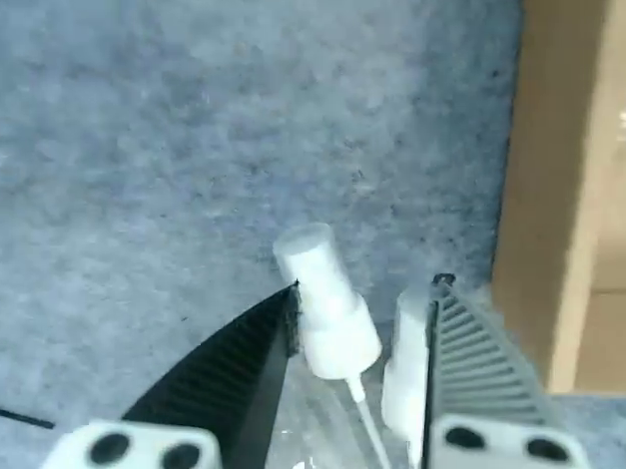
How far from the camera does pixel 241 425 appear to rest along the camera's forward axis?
84mm

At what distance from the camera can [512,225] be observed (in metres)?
0.112

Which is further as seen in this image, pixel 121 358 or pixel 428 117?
pixel 121 358

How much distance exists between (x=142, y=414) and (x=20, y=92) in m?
0.089

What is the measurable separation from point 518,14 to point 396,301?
0.267 ft

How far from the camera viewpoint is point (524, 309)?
0.347ft

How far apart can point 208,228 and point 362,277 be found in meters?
0.048

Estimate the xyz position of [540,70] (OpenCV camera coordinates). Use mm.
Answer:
(47, -34, 93)

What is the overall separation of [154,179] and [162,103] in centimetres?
2.1

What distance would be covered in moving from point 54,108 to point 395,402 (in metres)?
0.125

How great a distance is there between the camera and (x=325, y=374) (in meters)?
0.123

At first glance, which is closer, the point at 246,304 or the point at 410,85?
the point at 410,85

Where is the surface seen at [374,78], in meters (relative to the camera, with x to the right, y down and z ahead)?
(0.015, -0.038, 0.111)

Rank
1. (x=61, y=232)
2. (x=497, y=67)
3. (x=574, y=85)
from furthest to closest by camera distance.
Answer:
(x=61, y=232), (x=497, y=67), (x=574, y=85)

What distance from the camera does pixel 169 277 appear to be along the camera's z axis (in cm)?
13.8

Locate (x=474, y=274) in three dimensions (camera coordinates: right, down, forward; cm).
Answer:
(4.7, 1.2, 13.2)

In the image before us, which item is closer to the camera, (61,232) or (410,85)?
(410,85)

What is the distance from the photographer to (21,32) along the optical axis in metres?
0.111

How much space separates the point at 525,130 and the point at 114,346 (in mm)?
137

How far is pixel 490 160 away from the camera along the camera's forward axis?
0.117 meters

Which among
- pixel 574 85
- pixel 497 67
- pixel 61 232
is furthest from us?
pixel 61 232

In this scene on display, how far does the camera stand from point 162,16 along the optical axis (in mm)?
108

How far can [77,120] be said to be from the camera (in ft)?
0.390
